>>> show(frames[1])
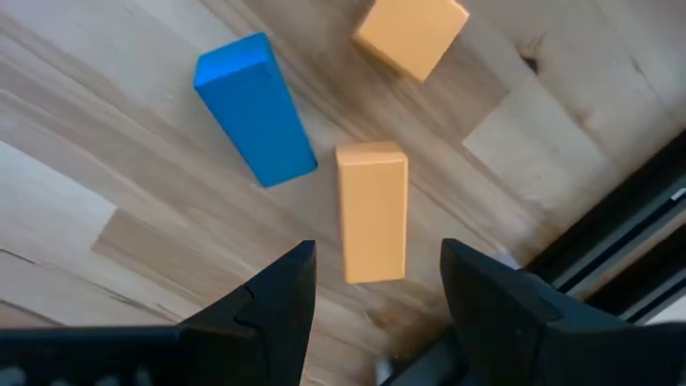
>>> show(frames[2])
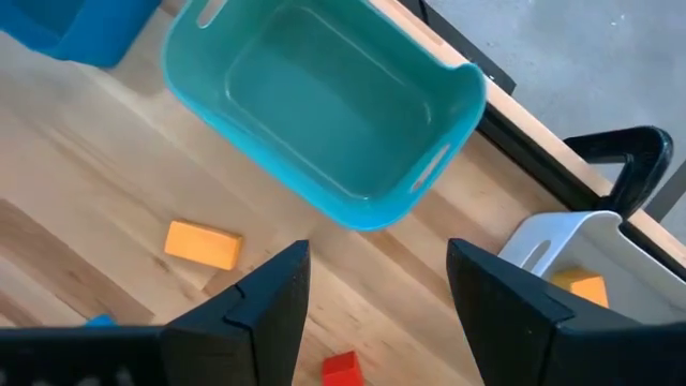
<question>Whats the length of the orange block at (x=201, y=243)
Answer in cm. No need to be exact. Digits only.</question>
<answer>7</answer>
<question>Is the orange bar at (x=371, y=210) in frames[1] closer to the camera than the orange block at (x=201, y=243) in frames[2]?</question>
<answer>Yes</answer>
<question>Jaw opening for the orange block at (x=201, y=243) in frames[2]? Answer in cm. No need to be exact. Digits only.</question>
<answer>3</answer>
